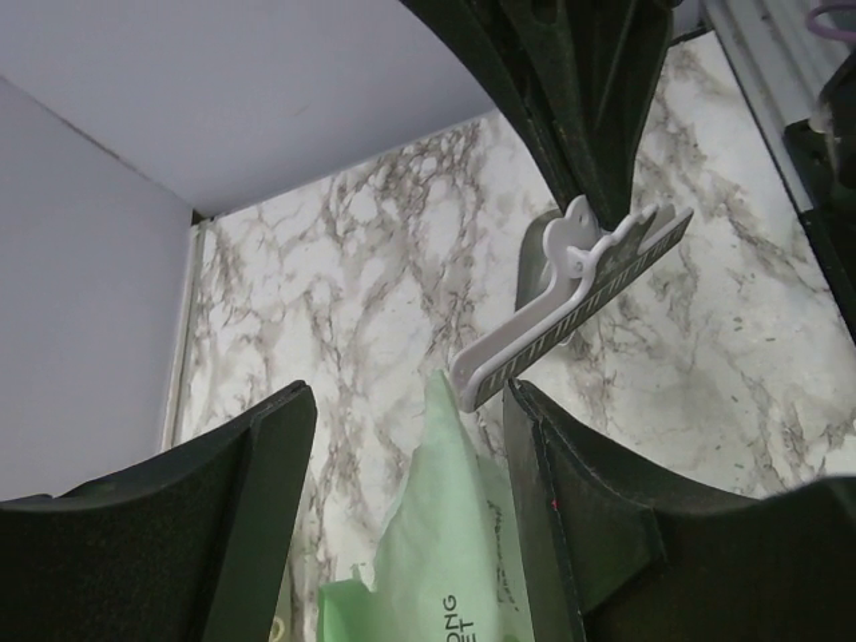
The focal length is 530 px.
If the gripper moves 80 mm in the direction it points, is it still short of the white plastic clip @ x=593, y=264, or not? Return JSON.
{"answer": false}
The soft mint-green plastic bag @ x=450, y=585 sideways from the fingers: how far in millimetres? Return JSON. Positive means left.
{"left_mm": -16}
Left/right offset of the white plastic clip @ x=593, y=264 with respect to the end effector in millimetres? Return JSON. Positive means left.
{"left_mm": -61}
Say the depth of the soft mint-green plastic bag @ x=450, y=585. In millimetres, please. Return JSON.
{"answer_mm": 269}
